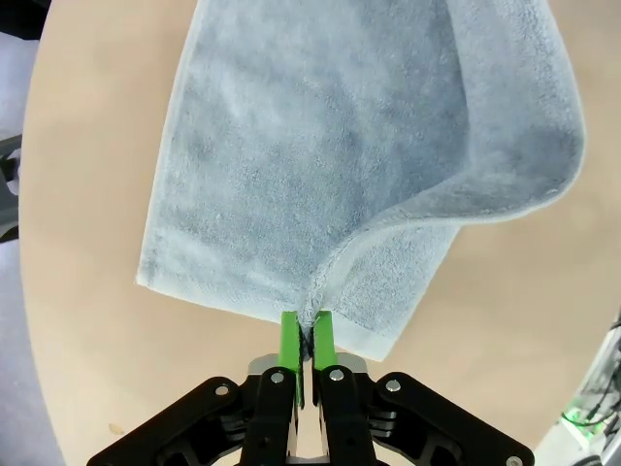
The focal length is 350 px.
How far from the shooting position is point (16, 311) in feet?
4.148

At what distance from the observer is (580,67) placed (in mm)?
203

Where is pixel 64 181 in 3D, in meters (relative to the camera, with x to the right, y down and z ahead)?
(-0.194, -0.046, 0.230)

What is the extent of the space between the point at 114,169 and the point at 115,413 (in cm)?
24.7

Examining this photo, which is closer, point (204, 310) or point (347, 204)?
point (347, 204)

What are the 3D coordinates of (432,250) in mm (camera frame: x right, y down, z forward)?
(88, 9, 243)

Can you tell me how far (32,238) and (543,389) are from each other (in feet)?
1.703

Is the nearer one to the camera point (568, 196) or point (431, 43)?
point (431, 43)

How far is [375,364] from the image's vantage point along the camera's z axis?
0.272 m

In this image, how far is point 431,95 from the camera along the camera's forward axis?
0.213 metres

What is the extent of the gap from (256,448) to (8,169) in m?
1.137

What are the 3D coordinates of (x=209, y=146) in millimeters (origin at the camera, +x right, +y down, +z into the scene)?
(-67, -62, 225)

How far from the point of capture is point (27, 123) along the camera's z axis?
0.216 meters

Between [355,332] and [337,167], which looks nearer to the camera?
[337,167]

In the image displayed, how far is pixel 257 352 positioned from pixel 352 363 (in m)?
0.175

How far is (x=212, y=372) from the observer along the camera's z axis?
0.904 ft

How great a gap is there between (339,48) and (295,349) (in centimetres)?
18.7

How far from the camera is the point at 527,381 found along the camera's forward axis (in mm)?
284

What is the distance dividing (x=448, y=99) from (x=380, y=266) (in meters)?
0.125

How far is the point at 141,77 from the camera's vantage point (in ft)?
0.690

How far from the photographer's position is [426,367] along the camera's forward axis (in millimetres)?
275
